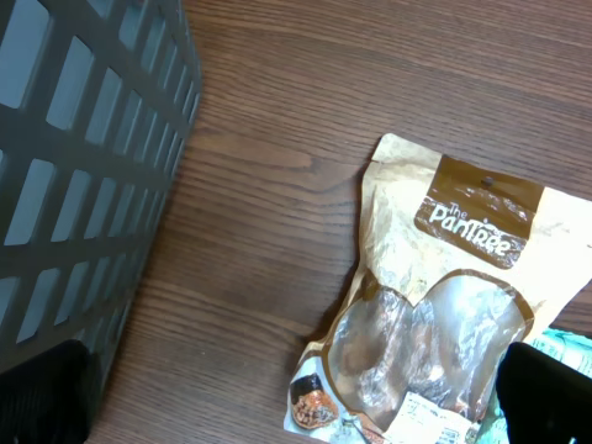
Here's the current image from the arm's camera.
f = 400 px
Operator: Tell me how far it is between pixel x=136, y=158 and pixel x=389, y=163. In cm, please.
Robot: 17.1
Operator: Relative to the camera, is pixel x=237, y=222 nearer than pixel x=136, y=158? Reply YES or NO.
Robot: NO
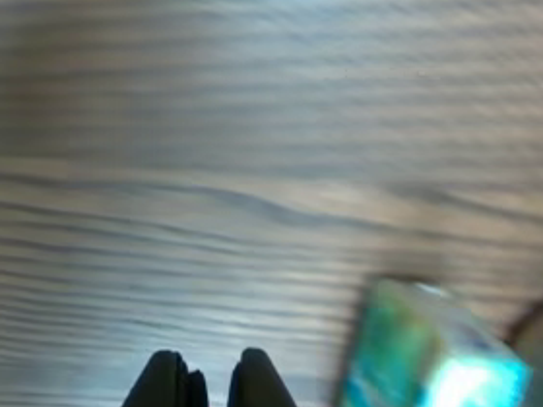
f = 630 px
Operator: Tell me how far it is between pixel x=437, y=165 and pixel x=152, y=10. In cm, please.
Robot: 10.4
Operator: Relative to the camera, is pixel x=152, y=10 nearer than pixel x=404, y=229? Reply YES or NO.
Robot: YES
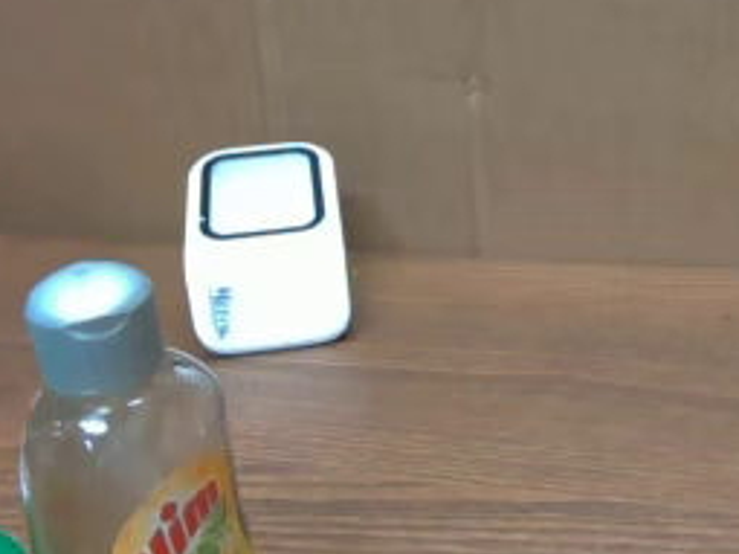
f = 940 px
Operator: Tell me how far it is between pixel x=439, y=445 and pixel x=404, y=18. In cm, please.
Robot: 28.9
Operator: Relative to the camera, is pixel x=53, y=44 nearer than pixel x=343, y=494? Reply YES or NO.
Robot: NO
